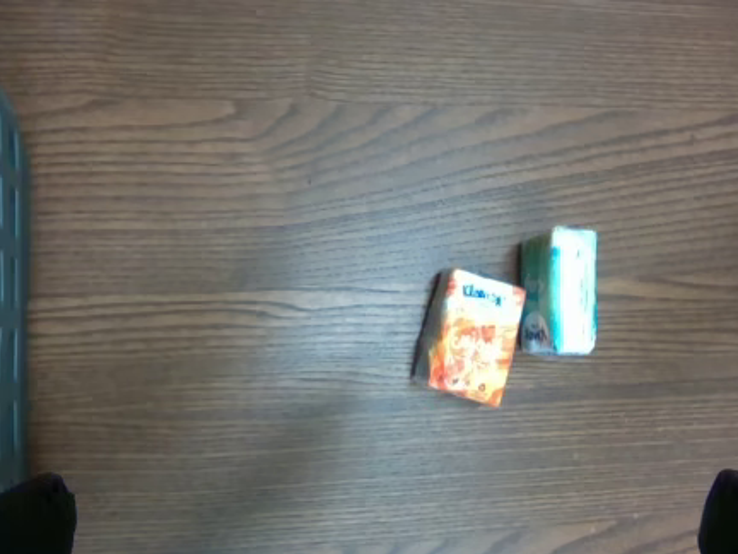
the orange box real width - 2 in
the teal packet estimated length - 3 in
the orange box distance to camera - 13 in
